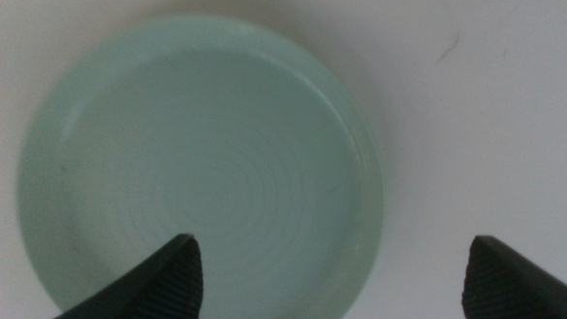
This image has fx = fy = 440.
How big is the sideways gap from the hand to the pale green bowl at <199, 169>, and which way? Left: 66 millimeters.
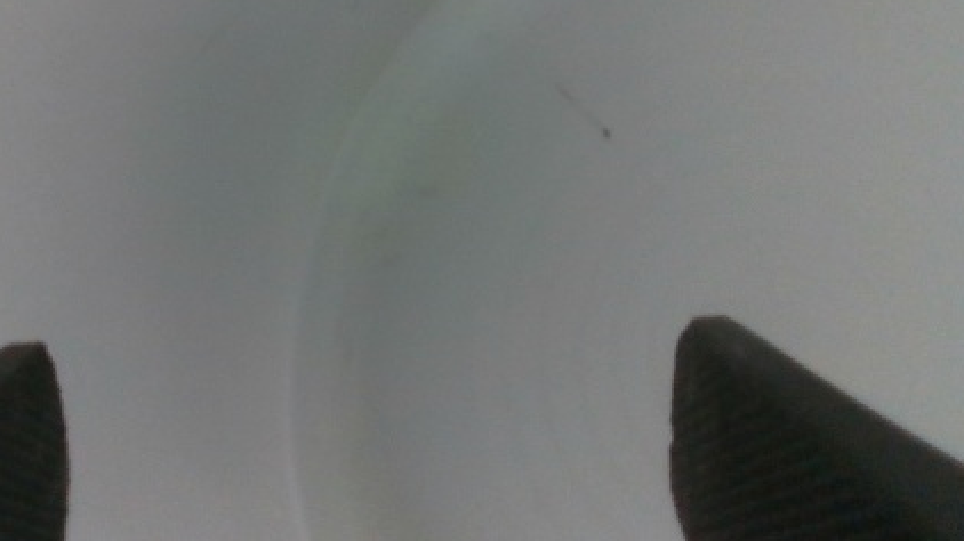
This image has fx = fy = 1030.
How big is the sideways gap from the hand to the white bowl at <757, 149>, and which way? Right: 75 millimeters.
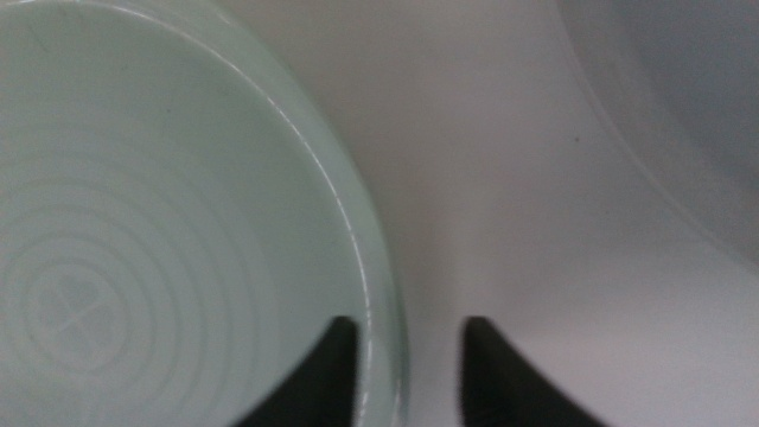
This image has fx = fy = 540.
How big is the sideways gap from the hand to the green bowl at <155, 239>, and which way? Left: 67 millimeters.
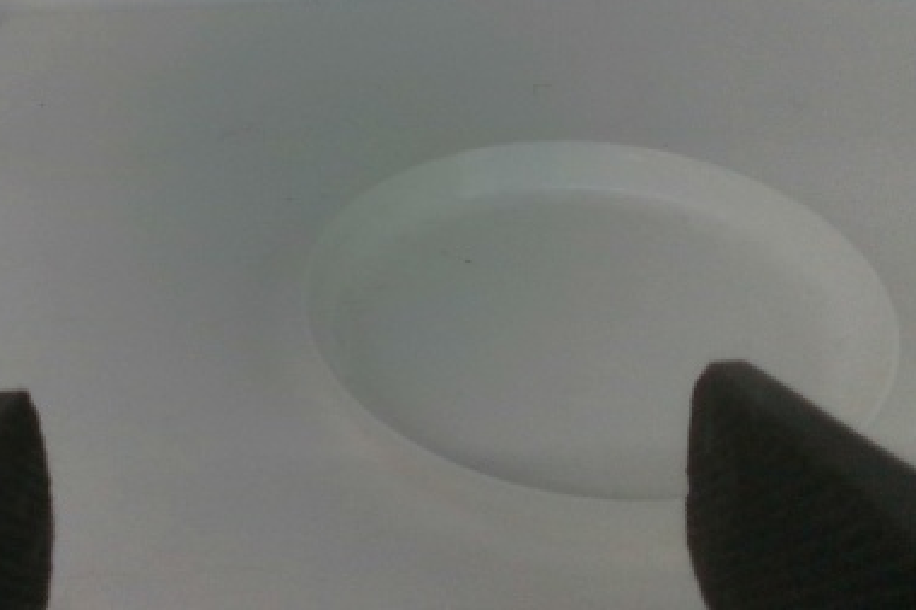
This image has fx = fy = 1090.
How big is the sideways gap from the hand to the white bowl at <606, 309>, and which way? Right: 89 millimeters.
